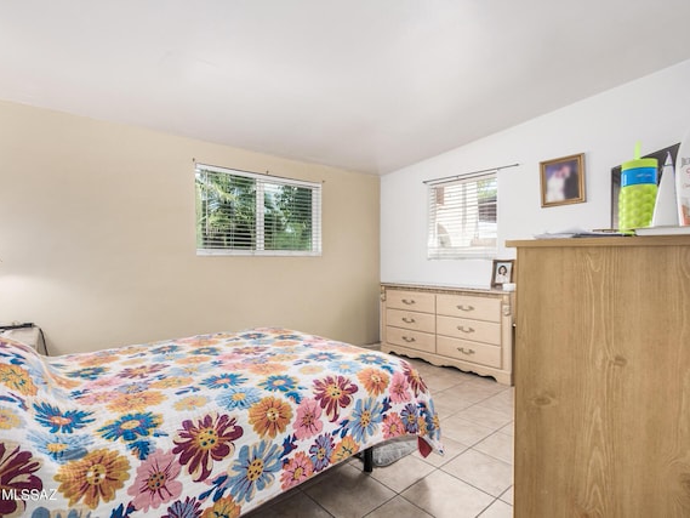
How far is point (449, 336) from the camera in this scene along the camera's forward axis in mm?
3648

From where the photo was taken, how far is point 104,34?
6.25 feet

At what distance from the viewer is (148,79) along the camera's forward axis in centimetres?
232

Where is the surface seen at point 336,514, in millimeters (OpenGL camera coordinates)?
(-38, -1116, -1598)

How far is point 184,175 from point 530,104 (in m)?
3.01

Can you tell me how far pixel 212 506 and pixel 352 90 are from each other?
2566mm

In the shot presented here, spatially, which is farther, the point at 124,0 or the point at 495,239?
the point at 495,239

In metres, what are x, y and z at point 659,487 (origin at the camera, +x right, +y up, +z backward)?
(0.66, -0.48, -0.78)

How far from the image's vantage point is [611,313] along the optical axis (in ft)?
2.77

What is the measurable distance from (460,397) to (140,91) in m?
3.27

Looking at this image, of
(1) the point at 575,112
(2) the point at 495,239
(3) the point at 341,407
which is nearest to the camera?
(3) the point at 341,407

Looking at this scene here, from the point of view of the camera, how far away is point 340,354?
6.49 feet

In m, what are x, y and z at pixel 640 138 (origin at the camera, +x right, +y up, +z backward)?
(2.25, 0.91, -2.81)

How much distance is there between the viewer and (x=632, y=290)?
81cm

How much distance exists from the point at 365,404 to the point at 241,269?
7.41 feet

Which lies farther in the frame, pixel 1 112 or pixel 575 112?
pixel 575 112

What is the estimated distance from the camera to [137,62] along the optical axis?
2143 mm

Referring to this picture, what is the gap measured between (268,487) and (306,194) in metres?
3.18

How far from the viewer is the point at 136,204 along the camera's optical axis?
9.64 feet

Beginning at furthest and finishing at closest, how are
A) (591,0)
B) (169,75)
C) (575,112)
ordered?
(575,112), (169,75), (591,0)

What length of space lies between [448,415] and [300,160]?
9.23 ft

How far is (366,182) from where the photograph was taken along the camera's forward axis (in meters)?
4.62
